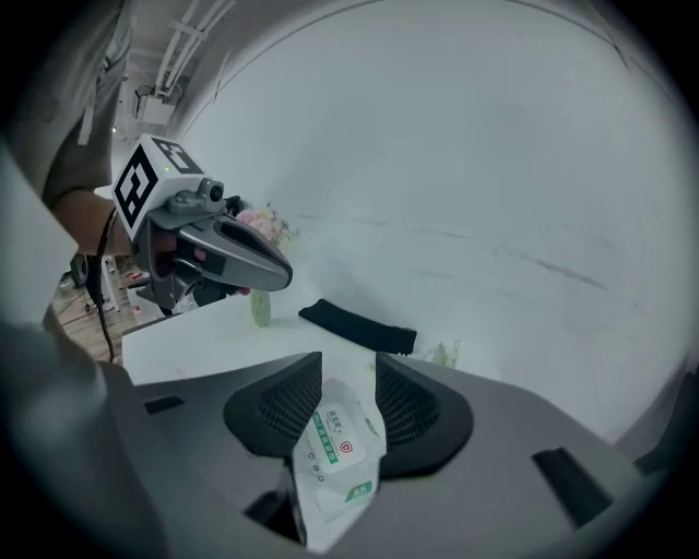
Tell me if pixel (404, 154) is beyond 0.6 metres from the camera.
no
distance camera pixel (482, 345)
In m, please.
roughly 0.371 metres
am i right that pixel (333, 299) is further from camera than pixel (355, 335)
yes
